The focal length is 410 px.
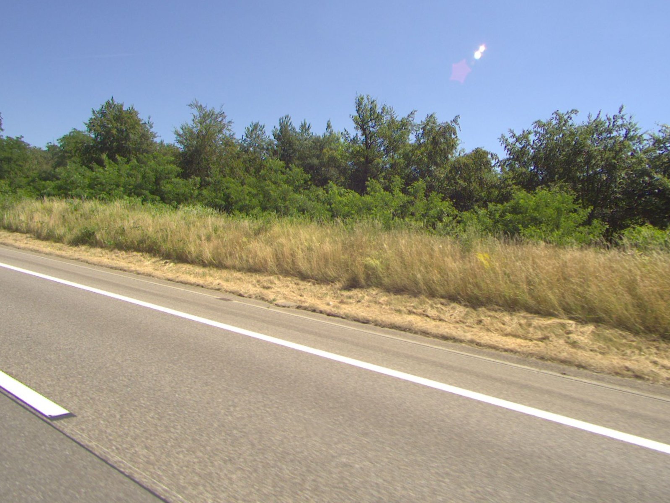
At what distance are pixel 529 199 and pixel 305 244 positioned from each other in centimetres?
1583

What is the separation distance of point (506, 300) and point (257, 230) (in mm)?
10901

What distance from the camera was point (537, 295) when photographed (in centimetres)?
1076

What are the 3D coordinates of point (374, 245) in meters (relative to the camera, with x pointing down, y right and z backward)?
(-0.21, 1.44, -14.70)

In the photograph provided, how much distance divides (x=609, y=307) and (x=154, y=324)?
1014cm

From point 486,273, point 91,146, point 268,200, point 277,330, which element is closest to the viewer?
point 277,330

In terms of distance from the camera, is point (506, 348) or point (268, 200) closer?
point (506, 348)

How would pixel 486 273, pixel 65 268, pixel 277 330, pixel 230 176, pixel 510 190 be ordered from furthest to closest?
pixel 230 176, pixel 510 190, pixel 65 268, pixel 486 273, pixel 277 330

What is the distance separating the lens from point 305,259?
15.0m

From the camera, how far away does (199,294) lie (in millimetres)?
12827

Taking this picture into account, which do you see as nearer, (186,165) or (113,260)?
(113,260)

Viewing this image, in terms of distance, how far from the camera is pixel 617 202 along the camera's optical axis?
1258 inches

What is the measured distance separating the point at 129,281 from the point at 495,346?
11.4 m

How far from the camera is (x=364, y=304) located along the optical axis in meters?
12.0

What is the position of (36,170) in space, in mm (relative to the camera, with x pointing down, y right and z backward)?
(-12460, -47893, -68772)

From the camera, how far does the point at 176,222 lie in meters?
20.8

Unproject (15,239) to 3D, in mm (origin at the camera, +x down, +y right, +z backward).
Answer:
(-684, -18764, -25055)

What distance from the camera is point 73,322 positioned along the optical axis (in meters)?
6.72

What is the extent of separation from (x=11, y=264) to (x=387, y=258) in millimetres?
12520

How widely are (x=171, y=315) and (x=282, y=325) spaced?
7.42 ft

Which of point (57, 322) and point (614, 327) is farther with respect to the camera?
point (614, 327)

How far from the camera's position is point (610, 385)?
23.1ft

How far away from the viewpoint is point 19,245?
22415mm
